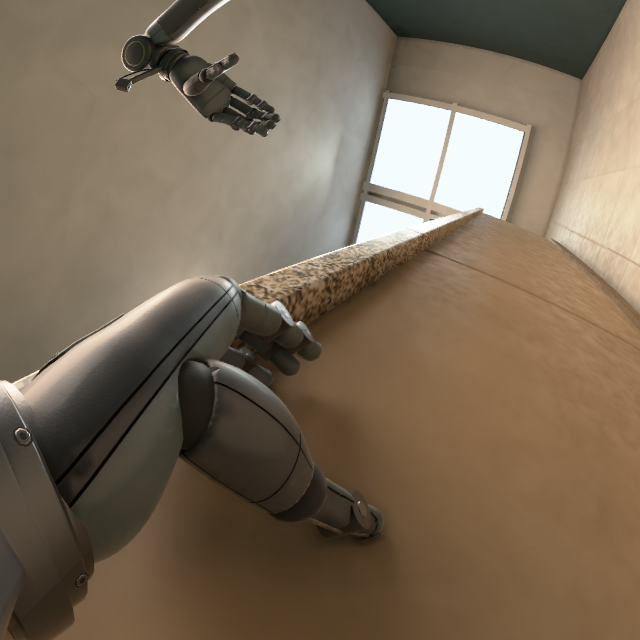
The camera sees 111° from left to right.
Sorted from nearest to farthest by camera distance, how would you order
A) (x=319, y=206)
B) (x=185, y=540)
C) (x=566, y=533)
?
(x=185, y=540) < (x=566, y=533) < (x=319, y=206)

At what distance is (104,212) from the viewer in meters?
1.655

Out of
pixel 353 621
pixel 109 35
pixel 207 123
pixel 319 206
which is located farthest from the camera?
pixel 319 206

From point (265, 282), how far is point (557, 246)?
279.1 centimetres

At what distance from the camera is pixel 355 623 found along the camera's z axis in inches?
4.26

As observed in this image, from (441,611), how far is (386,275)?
47.5cm

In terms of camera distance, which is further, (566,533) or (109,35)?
(109,35)

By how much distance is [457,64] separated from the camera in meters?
3.288

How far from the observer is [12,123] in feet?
2.960

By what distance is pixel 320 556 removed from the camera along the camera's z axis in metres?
0.140

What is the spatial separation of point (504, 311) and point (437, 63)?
15.709 ft

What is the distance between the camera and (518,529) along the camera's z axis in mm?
160

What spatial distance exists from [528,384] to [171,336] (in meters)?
0.368

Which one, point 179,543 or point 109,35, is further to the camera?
point 109,35

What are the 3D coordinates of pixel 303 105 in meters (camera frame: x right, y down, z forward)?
(-0.162, -2.101, 2.757)

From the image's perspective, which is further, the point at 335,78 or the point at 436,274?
the point at 335,78

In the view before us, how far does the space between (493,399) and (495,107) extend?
4699 mm

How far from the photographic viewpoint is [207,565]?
0.403 feet

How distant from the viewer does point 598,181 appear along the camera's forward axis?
1675 millimetres

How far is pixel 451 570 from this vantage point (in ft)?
0.447

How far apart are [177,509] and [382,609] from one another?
0.389 ft

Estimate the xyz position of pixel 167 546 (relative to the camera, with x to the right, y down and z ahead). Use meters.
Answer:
(-0.076, 0.113, 0.125)

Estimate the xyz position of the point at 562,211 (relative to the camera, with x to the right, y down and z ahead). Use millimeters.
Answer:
(2619, -1172, 2754)
